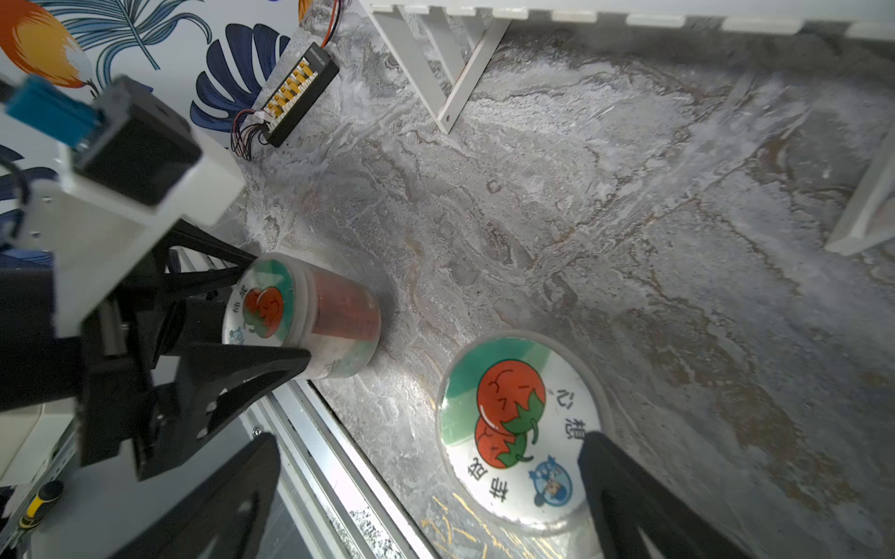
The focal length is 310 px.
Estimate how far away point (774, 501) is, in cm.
16.5
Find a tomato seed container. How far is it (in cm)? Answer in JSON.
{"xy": [293, 303], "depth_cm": 20.6}
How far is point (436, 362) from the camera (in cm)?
26.5
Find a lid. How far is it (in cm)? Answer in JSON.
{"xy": [520, 408], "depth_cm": 14.9}
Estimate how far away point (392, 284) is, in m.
0.304
